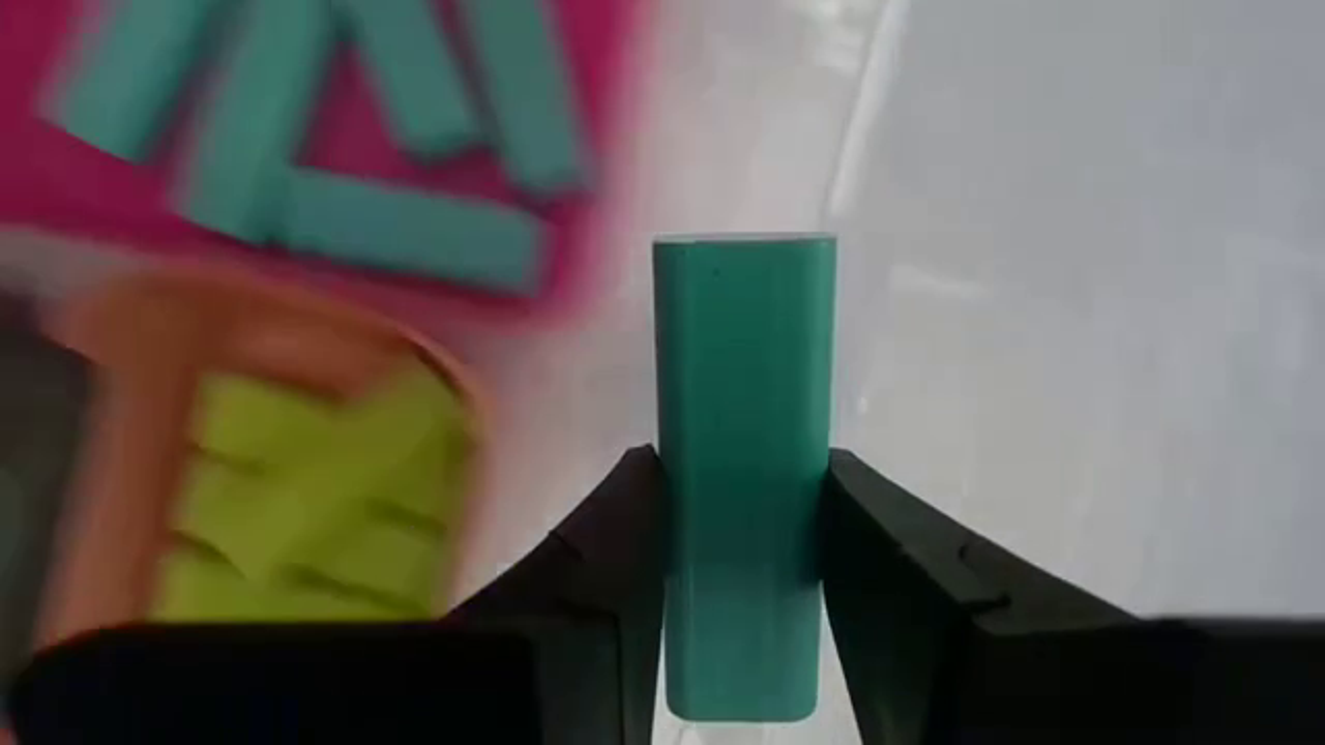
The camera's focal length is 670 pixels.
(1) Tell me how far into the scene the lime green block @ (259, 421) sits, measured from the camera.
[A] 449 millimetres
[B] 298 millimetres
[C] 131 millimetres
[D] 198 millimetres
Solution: D
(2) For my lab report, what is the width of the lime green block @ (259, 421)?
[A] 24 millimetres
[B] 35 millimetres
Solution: A
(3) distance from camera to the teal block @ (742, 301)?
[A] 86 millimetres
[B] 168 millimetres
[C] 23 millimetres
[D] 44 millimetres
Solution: A
